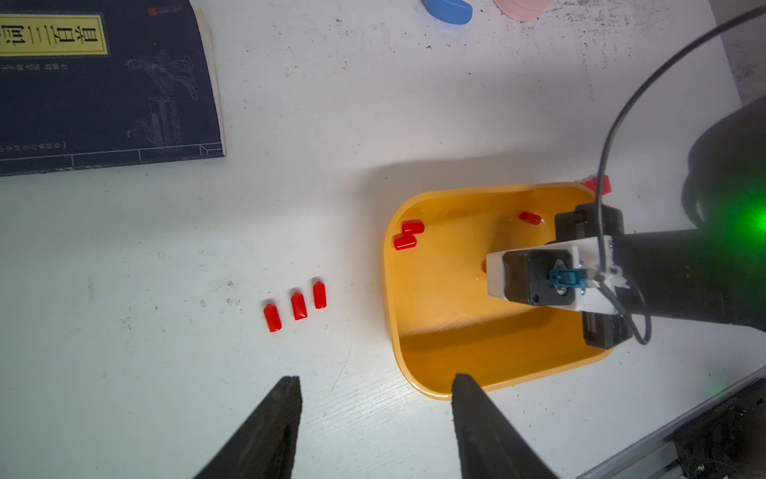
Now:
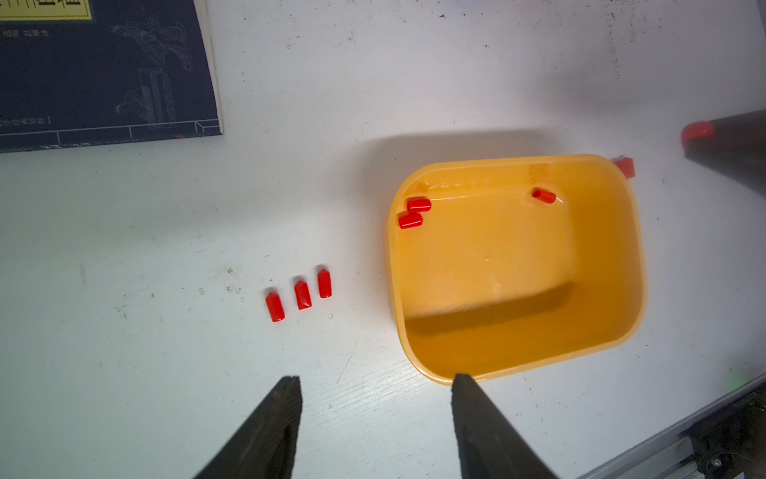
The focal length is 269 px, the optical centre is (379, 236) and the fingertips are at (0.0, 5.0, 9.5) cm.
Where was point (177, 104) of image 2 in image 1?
[183, 129]
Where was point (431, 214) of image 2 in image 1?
[425, 236]
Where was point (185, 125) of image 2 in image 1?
[190, 149]
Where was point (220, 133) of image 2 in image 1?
[223, 155]
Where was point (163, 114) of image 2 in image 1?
[170, 138]
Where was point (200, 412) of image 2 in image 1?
[199, 420]
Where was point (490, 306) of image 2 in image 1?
[481, 323]
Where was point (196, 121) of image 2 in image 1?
[201, 144]
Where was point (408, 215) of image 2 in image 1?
[403, 237]
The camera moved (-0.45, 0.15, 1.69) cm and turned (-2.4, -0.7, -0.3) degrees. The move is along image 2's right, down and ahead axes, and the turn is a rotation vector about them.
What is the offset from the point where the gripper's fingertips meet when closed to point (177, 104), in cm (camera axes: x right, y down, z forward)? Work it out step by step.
Match in image 1: (183, 129)
Lens distortion: small, but non-square pixels can throw off triangulation
Estimated depth ≈ 22.6 cm
Right of the camera ≈ -17.0 cm
Down from the camera ≈ -10.4 cm
Offset = (right, down, depth) − fingertips = (-17.0, -10.4, 22.6) − (0.0, 5.0, 9.5) = (-17.0, -15.4, 13.1) cm
Between the fingers? no
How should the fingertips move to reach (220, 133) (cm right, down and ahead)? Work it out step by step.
Match in image 1: (223, 155)
Lens distortion: small
Without the rotation = (223, 155) rotated by (2.4, 0.7, 0.3) degrees = (226, 142)
Shift in y = 142 − 133 = 9 px, too small to triangulate
Estimated depth ≈ 23.5 cm
Right of the camera ≈ -13.9 cm
Down from the camera ≈ -8.5 cm
Offset = (right, down, depth) − fingertips = (-13.9, -8.5, 23.5) − (0.0, 5.0, 9.5) = (-13.9, -13.5, 14.0) cm
Between the fingers? no
